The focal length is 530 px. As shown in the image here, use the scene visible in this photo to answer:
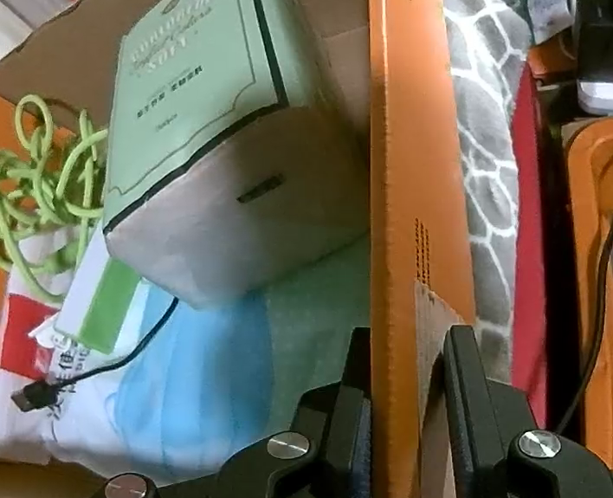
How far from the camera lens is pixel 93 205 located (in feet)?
0.954

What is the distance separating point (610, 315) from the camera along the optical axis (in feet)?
0.724

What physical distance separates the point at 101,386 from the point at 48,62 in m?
0.204

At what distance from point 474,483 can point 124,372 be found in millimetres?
195

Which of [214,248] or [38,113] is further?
[38,113]

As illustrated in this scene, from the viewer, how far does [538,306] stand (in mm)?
259

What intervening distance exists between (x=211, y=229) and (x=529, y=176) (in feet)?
0.618

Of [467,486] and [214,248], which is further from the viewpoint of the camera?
[214,248]

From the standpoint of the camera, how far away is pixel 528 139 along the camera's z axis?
28.6 cm

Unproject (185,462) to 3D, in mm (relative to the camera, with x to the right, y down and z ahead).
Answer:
(-51, 85, 200)

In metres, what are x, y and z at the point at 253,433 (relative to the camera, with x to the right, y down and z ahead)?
(-0.021, 0.067, 0.187)

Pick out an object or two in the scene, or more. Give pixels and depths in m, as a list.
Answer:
- orange cardboard box wall (415, 151): 0.135 m

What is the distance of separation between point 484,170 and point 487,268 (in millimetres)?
47

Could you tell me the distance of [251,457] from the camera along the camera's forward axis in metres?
0.080

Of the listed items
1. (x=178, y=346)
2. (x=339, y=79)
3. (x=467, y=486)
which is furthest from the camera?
(x=339, y=79)

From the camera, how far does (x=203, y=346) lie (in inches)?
8.47

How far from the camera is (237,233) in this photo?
18.2 cm

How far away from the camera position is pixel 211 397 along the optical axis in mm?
203
